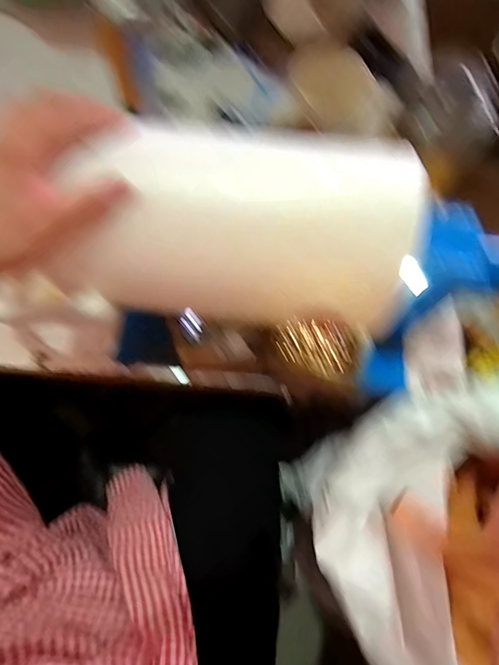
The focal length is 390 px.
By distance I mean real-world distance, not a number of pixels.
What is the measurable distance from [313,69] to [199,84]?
0.555ft

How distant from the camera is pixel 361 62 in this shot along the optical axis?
0.534m

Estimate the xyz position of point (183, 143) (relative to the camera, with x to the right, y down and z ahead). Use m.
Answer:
(-0.048, -0.136, 0.279)

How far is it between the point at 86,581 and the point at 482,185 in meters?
1.202

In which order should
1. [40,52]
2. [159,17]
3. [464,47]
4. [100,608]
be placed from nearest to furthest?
[100,608]
[159,17]
[40,52]
[464,47]

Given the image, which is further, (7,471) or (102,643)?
(7,471)

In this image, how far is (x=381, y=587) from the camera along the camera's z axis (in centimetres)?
40.6

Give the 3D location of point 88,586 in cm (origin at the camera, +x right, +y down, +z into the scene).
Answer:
(-18.1, 28.6, 43.6)

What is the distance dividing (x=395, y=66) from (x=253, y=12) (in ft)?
0.880

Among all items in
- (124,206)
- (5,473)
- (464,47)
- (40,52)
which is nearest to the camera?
(124,206)

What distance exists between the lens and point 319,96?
0.529m

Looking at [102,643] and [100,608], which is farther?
[100,608]

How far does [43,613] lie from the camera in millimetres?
386

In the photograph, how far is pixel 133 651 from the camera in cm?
36.5

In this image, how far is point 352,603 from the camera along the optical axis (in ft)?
1.346

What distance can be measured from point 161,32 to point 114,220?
527 mm

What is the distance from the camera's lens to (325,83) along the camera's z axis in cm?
52.9

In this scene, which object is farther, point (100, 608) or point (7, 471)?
point (7, 471)

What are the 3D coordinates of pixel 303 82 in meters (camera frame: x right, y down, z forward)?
(0.074, -0.343, 0.530)

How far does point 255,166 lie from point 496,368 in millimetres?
387

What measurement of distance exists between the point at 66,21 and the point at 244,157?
2.595 ft

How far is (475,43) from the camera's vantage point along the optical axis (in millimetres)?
924

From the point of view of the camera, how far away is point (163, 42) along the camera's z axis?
24.54 inches
